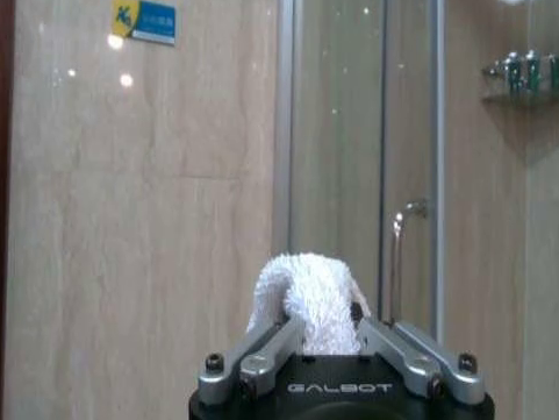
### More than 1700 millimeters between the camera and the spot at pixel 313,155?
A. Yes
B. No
B

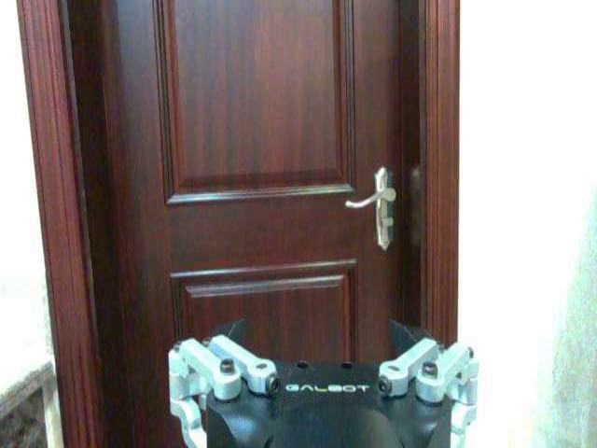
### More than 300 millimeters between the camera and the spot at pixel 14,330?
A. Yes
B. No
A

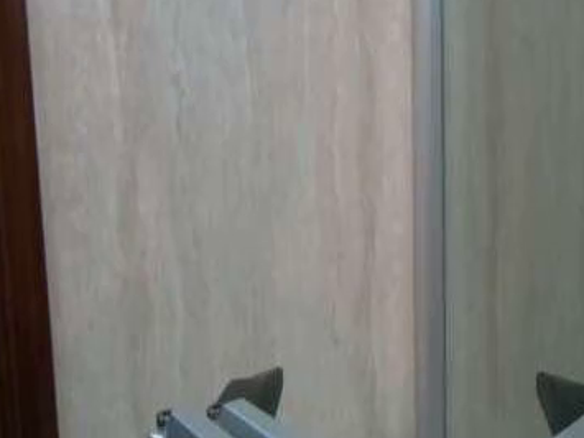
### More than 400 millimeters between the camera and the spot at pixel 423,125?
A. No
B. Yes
B

